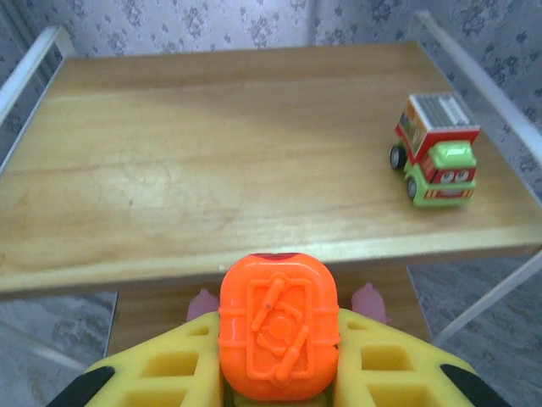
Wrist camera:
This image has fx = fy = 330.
From the camera's point of view, which is nearer: the spot at pixel (202, 223) or the spot at pixel (345, 136)?

The spot at pixel (202, 223)

Camera distance of the spot at pixel (146, 111) (centimeters)?

22.0 cm

Tell me the distance from the viewpoint to the spot at pixel (193, 228). Give it in centimeters.

16.2 cm

Please report the distance between the lens and the spot at pixel (152, 15). Give it in centimeters.

55.7 cm

